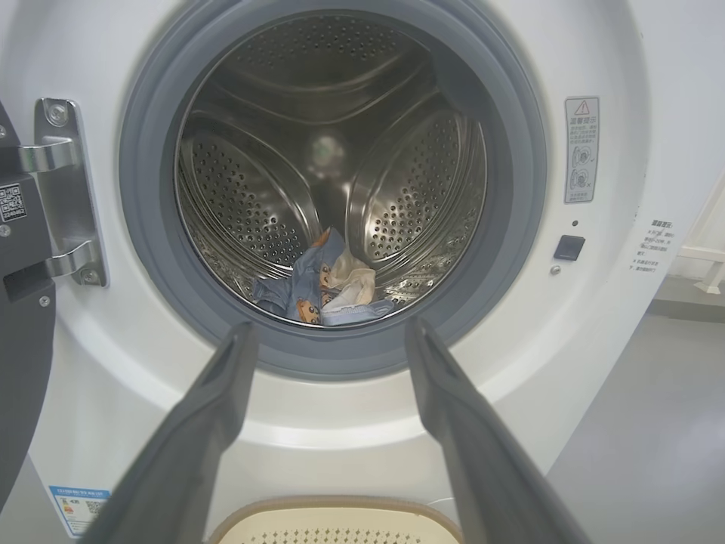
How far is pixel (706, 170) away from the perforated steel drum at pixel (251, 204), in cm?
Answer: 57.9
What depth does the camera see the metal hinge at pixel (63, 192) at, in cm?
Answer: 25.0
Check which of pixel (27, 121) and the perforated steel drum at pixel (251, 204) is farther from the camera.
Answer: perforated steel drum at pixel (251, 204)
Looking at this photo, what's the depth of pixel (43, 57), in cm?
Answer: 22.2
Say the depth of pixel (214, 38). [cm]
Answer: 23.2
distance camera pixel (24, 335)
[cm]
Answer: 22.4
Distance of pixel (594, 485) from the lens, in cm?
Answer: 65.6
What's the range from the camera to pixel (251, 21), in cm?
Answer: 23.2
